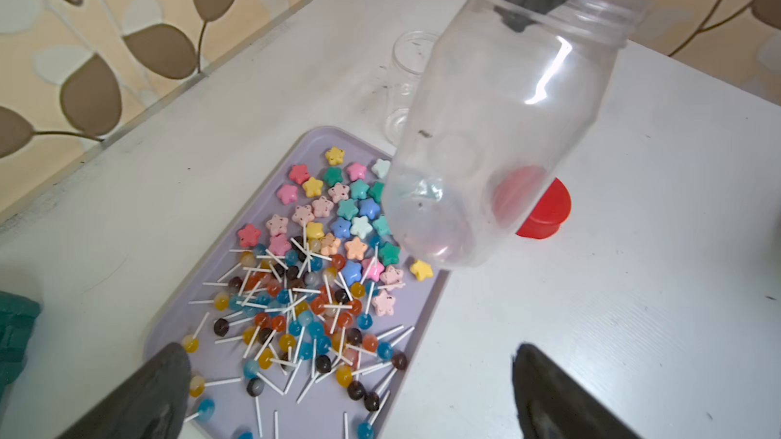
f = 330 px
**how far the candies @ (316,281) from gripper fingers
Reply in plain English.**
The gap from the gripper tips to the candies @ (316,281) is around 24.3 cm.

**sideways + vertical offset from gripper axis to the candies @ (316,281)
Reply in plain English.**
The alignment correction needed for the candies @ (316,281) in gripper coordinates is 3.7 cm left and 14.9 cm down.

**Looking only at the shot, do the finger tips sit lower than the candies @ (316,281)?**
Yes.

